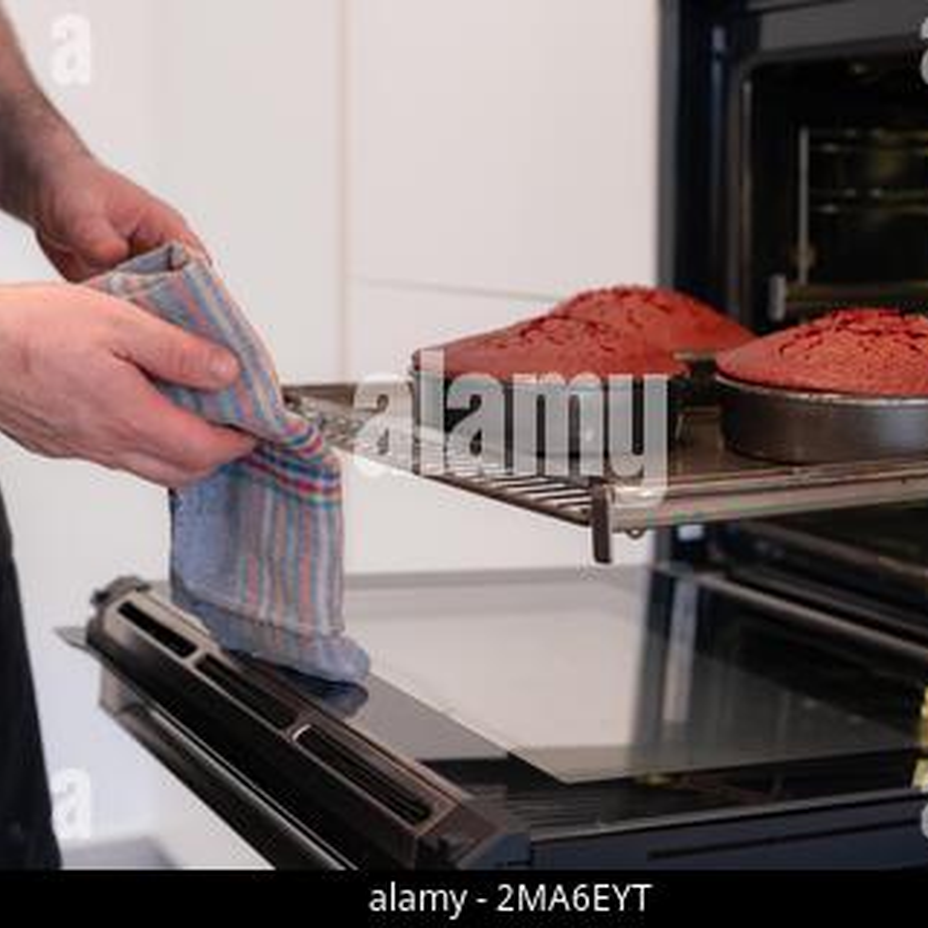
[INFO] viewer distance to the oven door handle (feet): 6.3
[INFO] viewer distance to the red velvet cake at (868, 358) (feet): 6.3
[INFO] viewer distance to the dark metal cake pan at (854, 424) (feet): 6.2
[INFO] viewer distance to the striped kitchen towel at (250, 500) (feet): 6.3
